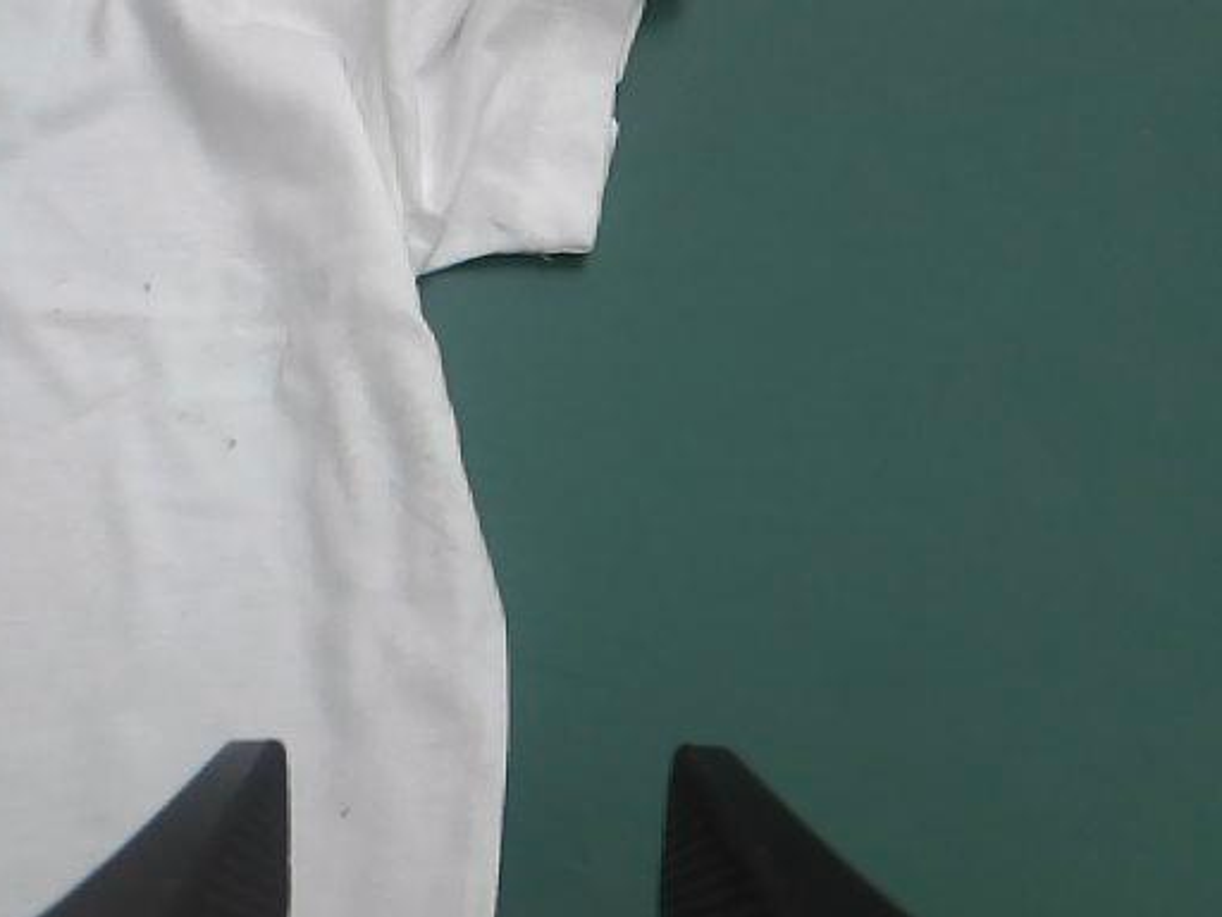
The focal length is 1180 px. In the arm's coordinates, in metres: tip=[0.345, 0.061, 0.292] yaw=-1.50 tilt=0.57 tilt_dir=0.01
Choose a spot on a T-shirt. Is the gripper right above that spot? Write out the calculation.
T-shirt: pixel (89, 500)
Where the gripper would land: (436, 790)
Gap right in the picture ≈ -0.101 m
Gap up in the picture ≈ 0.079 m
Picture right, in the arm's axes = (cos(yaw), sin(yaw)) = (cos(-1.50), sin(-1.50)) = (0.071, -0.997)
Picture up, in the arm's axes = (-sin(yaw), cos(yaw)) = (0.997, 0.071)
Move = gap right × picture right + gap up × picture up = -0.101 × (0.071, -0.997) + 0.079 × (0.997, 0.071) = (0.072, 0.106) m
Target = tip + move = (0.345, 0.061) + (0.072, 0.106) = (0.417, 0.167) m
Distance to move = √(0.072² + 0.106²) = 0.128 m
Lined up (within 0.02 m)? 0.128 ≥ 0.02, so no
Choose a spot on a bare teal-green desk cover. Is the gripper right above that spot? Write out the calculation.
Bare teal-green desk cover: pixel (853, 459)
Where the gripper would land: (436, 790)
Gap right in the picture ≈ 0.124 m
Gap up in the picture ≈ 0.099 m
Picture right, in the arm's axes = (cos(yaw), sin(yaw)) = (cos(-1.50), sin(-1.50)) = (0.071, -0.997)
Picture up, in the arm's axes = (-sin(yaw), cos(yaw)) = (0.997, 0.071)
Move = gap right × picture right + gap up × picture up = 0.124 × (0.071, -0.997) + 0.099 × (0.997, 0.071) = (0.108, -0.117) m
Target = tip + move = (0.345, 0.061) + (0.108, -0.117) = (0.453, -0.056) m
Distance to move = √(0.108² + (-0.117)²) = 0.159 m
Lined up (within 0.02 m)? 0.159 ≥ 0.02, so no
